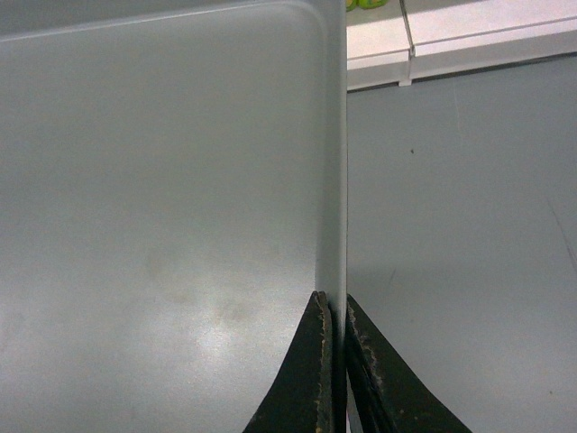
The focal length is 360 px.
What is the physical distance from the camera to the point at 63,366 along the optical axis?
4.46 inches

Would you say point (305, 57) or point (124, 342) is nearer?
point (124, 342)

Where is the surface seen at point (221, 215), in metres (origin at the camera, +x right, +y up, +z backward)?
(-0.025, 0.003, -0.121)

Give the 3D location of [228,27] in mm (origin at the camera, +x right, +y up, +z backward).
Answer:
(-30, 88, -159)

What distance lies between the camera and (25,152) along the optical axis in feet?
0.485

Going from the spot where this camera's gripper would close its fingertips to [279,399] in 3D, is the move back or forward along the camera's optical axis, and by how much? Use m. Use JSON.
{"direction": "back", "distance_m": 0.038}

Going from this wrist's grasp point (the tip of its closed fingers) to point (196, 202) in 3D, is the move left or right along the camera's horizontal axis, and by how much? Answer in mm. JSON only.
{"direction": "left", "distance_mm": 43}

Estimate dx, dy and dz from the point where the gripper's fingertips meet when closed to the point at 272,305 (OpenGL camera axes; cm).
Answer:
(-1.6, -0.1, -0.5)

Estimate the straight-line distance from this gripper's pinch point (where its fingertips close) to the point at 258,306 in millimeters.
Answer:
21

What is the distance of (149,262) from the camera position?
0.118 m

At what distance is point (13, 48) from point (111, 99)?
81 millimetres

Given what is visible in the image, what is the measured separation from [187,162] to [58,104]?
0.243 feet

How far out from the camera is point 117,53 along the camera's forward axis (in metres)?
0.160

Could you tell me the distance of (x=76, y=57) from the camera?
0.165 m

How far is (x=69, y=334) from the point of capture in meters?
0.113

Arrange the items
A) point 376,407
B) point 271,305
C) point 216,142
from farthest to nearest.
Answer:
point 216,142
point 271,305
point 376,407

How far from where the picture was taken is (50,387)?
11.4cm

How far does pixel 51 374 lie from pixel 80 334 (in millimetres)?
17

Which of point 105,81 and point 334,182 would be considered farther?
point 105,81

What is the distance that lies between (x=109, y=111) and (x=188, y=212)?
0.063m

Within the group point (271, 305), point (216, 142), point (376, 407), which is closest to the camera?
point (376, 407)

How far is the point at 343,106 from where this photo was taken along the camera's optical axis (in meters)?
0.126

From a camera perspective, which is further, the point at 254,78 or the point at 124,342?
the point at 254,78

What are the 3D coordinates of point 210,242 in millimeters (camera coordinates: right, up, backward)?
(-28, -6, -117)

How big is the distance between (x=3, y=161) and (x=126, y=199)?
0.067m

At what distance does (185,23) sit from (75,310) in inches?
5.20

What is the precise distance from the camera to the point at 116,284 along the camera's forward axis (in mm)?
116
